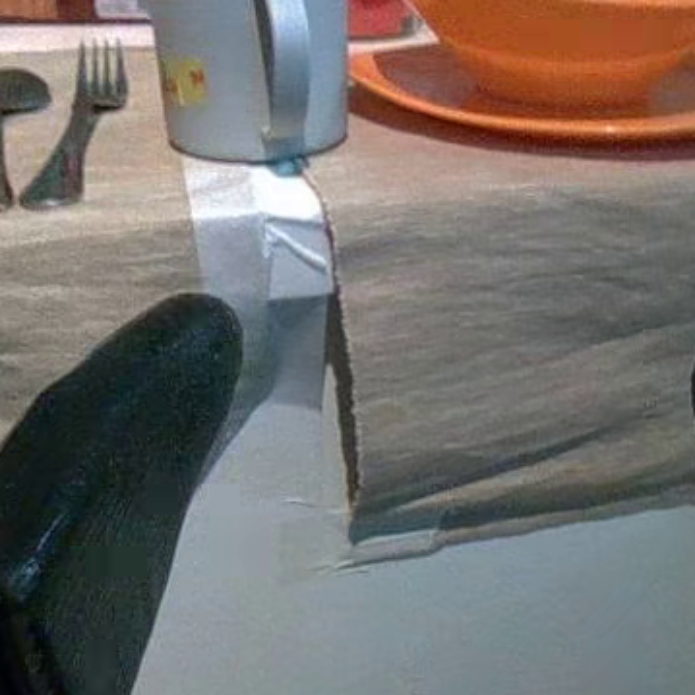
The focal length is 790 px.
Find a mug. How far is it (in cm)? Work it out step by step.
Position in the image: (246, 2)
Edges: (155, 46), (345, 46)
Span in the image = 345 - 155 = 190 px
Actual span ≈ 7.4 cm
Distance = focal length · actual span / span in the image = 790 · 7.4 / 190 = 30.8 cm
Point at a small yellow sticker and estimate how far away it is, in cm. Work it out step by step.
Position in the image: (182, 74)
Edges: (181, 58), (186, 105)
Span in the image = √((186 - 181)² + (105 - 58)²) = 47 px
Actual span ≈ 1.8 cm
Distance = focal length · actual span / span in the image = 790 · 1.8 / 47 = 30.3 cm
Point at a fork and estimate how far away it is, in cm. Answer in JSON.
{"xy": [57, 186], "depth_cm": 28.6}
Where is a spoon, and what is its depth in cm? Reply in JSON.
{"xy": [0, 93], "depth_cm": 38.3}
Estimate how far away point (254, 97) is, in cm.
29.8
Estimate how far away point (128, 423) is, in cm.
7.3
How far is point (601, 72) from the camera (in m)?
0.351
